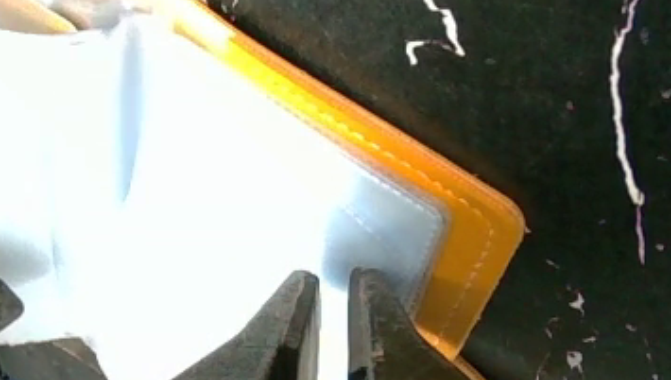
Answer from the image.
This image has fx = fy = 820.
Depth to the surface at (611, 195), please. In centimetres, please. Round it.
11
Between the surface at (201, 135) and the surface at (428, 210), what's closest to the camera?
surface at (428, 210)
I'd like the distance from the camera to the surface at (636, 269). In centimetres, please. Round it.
12
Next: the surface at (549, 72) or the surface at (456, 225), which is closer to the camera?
surface at (549, 72)
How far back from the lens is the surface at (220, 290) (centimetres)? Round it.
18
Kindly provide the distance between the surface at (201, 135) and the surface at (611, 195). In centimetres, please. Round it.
8
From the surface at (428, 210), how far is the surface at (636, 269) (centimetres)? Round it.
3
